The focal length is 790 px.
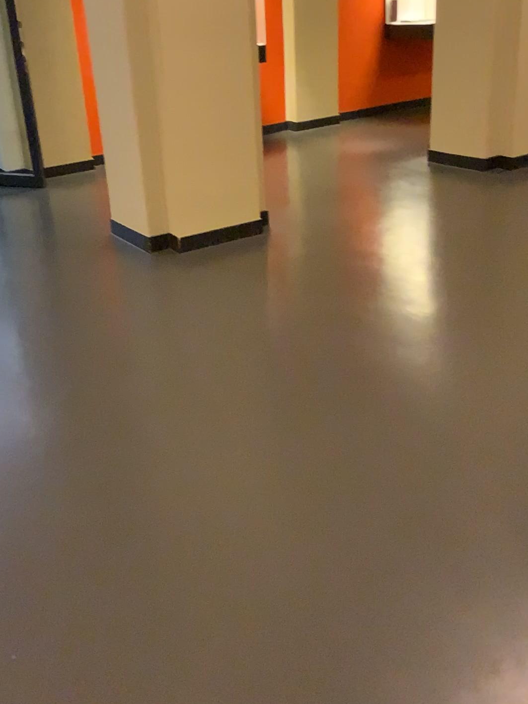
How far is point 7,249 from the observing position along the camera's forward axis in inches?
183

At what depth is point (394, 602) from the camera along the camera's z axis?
76.4 inches

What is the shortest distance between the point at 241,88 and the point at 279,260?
3.33 feet

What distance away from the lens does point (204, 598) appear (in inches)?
77.7

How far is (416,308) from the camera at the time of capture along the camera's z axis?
353cm

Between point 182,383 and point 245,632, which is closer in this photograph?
point 245,632

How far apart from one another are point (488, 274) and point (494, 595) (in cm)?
221

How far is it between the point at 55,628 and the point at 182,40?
314 centimetres

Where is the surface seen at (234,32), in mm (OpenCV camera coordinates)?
(-160, -1748, 4221)

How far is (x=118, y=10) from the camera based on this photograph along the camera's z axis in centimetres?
398

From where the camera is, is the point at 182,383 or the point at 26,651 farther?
the point at 182,383

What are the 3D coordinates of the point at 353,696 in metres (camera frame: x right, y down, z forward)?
(0.18, 0.71, 1.71)

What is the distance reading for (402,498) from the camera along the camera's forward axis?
231cm

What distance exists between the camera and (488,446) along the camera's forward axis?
2526mm

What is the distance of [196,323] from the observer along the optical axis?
3511 mm

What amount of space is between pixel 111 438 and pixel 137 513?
17.3 inches

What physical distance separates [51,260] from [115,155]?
0.70 meters

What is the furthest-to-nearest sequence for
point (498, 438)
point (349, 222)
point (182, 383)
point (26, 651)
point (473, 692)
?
point (349, 222) → point (182, 383) → point (498, 438) → point (26, 651) → point (473, 692)

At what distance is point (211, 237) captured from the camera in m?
4.61

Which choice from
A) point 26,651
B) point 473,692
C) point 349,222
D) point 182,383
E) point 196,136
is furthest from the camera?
point 349,222

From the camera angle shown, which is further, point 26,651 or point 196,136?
point 196,136

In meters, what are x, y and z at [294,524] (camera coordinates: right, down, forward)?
(0.08, 0.47, 2.22)

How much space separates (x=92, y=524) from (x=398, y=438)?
0.99 m
